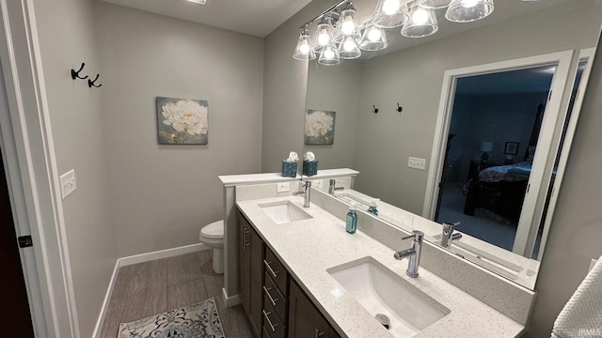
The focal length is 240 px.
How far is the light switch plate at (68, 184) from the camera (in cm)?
132.4
